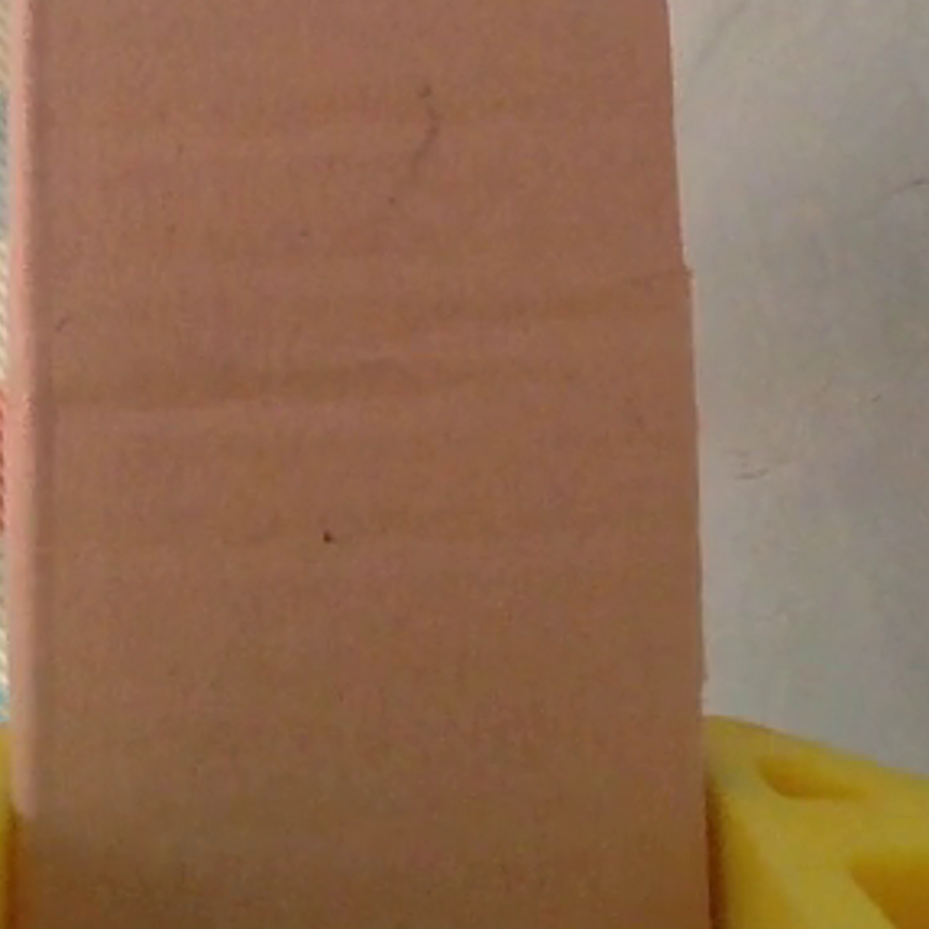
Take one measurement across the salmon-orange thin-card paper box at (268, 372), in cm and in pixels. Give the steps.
Physical size ≈ 3.9 cm
Endpoints: (15, 375), (691, 369)
Size in pixels = √((691 - 15)² + (375 - 369)²) = 676 px
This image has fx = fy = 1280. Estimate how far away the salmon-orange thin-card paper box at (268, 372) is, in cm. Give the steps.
Depth = focal length · physical size / size in pixels = 1280 · 3.9 / 676 = 7.4 cm
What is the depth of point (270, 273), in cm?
7.4
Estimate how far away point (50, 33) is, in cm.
7.4
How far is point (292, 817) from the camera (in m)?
0.073
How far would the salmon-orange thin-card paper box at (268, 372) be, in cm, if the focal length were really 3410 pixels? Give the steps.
Depth = focal length · physical size / size in pixels = 3410 · 3.9 / 676 = 19.7 cm
